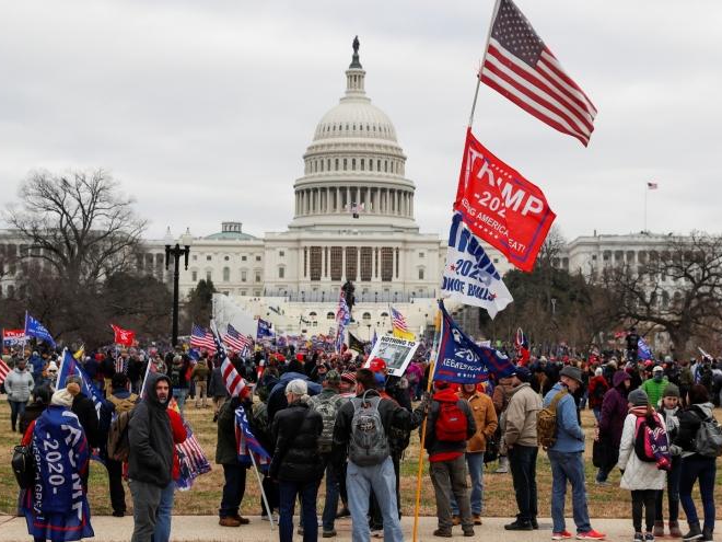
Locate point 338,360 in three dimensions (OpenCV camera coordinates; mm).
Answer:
(-449, 1800, 27307)

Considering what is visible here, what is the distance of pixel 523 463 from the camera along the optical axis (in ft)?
41.5

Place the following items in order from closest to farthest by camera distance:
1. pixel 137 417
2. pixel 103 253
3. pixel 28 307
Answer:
pixel 137 417 → pixel 28 307 → pixel 103 253

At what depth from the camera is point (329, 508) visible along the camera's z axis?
1234 cm

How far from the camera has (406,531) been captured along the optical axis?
12517 mm

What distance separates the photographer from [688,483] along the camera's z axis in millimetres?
12129

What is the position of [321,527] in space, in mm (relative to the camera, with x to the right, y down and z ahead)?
(-378, 2428, 12915)

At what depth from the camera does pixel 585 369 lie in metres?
30.8

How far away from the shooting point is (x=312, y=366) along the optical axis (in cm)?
2369

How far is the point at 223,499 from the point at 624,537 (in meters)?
3.73

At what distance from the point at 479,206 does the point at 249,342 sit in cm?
3263

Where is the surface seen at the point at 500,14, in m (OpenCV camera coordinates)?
(1.26, -2.31, 12.24)

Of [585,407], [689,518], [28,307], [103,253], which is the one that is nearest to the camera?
[689,518]

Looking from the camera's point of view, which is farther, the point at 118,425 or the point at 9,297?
the point at 9,297

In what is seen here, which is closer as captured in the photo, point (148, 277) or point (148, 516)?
point (148, 516)

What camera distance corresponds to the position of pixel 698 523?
12.1 metres

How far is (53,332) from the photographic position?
5093cm

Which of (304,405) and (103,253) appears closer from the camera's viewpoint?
(304,405)

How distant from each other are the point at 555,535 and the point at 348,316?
3603 cm

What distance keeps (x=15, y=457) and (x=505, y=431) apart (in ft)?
15.2

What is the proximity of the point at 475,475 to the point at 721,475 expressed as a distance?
540 centimetres

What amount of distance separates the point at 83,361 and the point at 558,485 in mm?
18411

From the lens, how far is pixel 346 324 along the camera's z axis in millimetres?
48537
